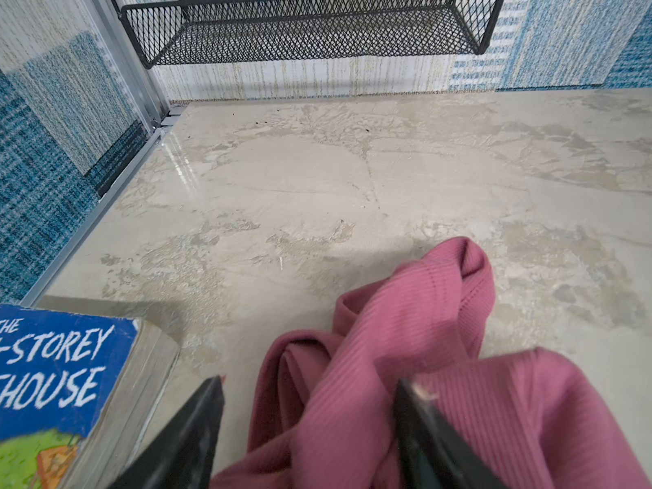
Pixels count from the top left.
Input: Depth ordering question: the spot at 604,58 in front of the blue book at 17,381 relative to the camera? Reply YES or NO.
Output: NO.
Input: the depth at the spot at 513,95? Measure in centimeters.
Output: Around 36.0 cm.
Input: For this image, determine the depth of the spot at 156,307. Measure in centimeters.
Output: Depth: 19.4 cm.
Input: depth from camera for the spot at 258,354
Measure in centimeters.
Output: It's 17.3 cm away.
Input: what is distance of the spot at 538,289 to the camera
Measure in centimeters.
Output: That's 19.7 cm.
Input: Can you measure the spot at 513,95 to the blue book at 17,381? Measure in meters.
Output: Approximately 0.522 m.
